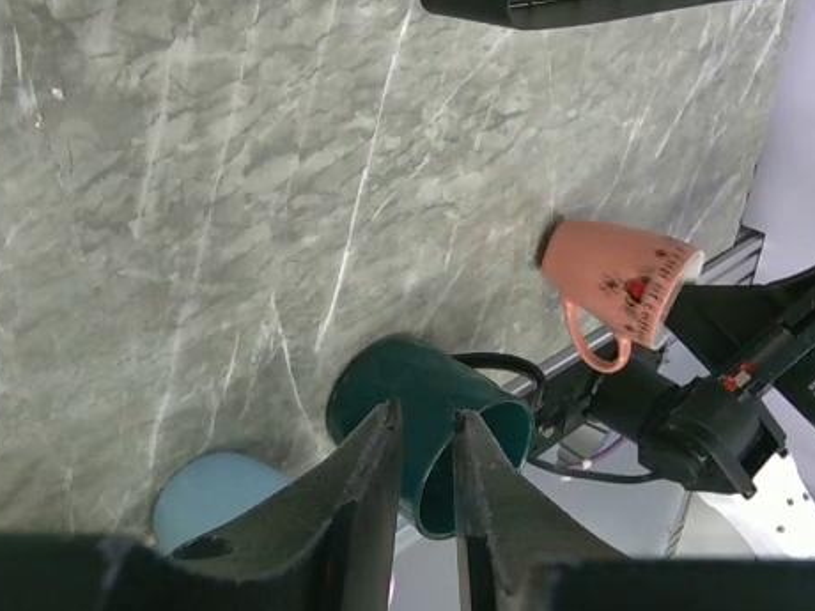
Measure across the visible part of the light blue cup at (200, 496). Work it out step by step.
Real size ≈ 5.8 cm
Endpoints: (153, 523), (261, 463)
Size in the image = √((261 - 153)² + (523 - 463)²) = 124 px
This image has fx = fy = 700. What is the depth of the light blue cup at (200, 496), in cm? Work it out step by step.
Depth = focal length · real size / size in the image = 700 · 5.8 / 124 = 32.7 cm
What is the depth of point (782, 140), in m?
0.700
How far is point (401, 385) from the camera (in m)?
0.369
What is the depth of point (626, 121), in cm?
47.7
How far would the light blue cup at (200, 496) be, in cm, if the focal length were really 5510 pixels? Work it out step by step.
Depth = focal length · real size / size in the image = 5510 · 5.8 / 124 = 257.7 cm
